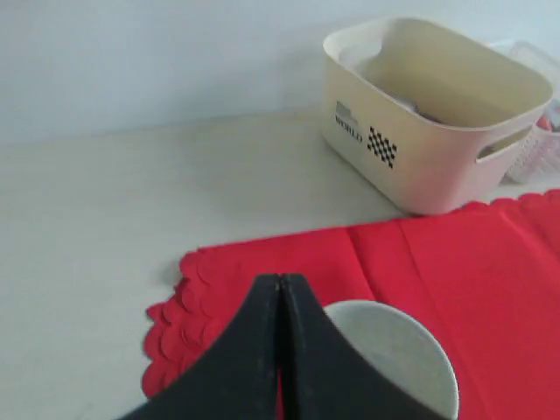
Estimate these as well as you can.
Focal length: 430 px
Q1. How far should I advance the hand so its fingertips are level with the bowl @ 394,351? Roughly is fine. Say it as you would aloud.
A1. Eight inches

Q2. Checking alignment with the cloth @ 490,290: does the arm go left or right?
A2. Right

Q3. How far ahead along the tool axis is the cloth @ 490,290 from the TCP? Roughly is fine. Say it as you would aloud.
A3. Eleven inches

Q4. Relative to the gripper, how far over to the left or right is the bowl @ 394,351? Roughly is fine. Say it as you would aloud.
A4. Right by four inches

